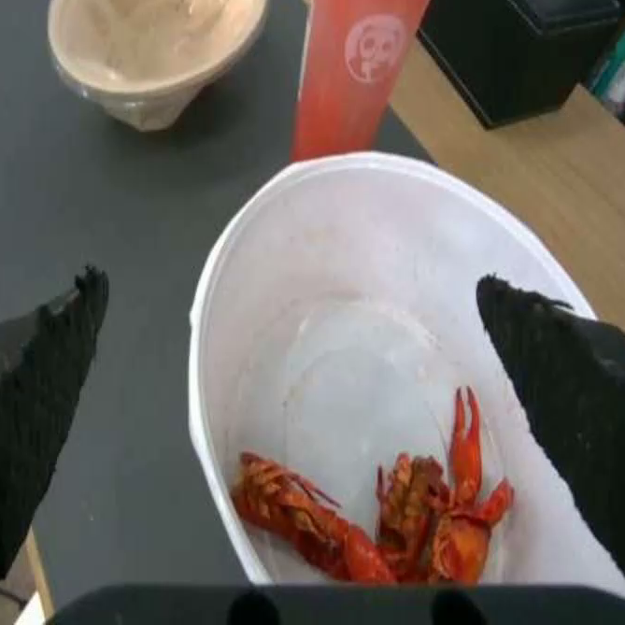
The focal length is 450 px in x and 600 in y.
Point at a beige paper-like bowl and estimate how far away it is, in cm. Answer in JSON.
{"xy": [145, 25], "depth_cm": 41.9}
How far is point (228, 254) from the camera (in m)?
0.240
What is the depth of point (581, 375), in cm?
9.1
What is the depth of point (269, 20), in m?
0.499
